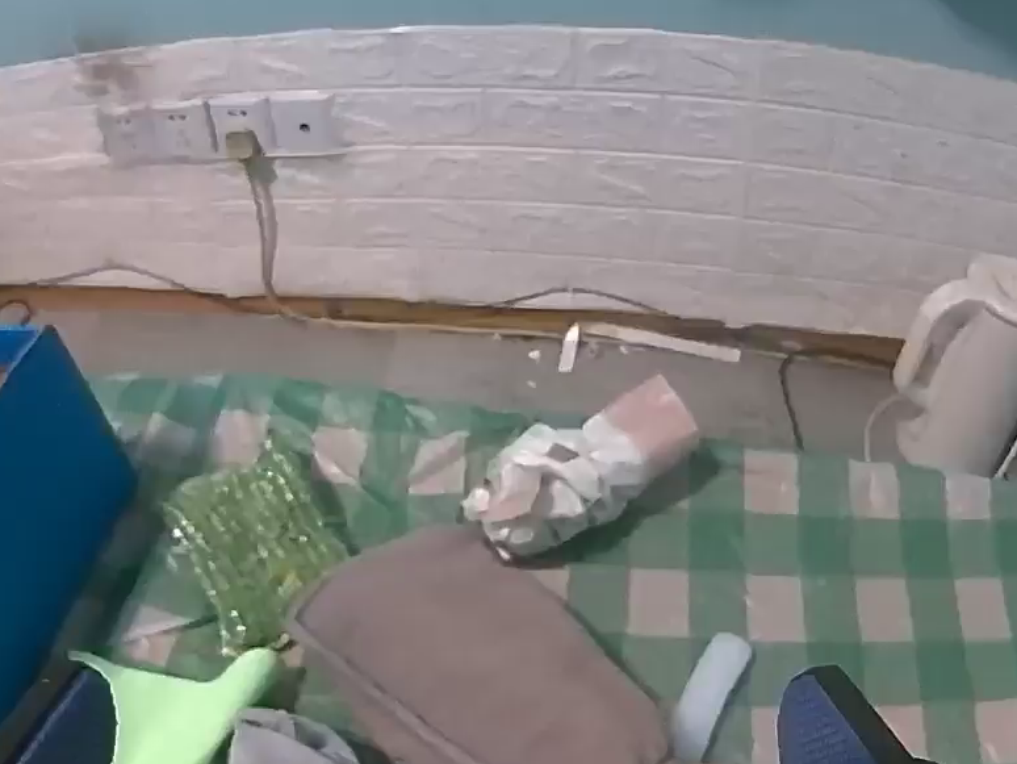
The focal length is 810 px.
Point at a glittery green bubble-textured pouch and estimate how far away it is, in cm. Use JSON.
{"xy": [250, 549], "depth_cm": 38.3}
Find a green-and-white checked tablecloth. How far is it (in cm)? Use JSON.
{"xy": [874, 542], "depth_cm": 37.7}
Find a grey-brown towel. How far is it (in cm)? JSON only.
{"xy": [493, 700], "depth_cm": 30.2}
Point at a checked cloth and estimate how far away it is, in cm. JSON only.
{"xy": [940, 595], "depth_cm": 35.6}
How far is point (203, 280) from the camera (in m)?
1.13
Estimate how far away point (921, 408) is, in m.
0.82
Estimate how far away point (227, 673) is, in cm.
33.9
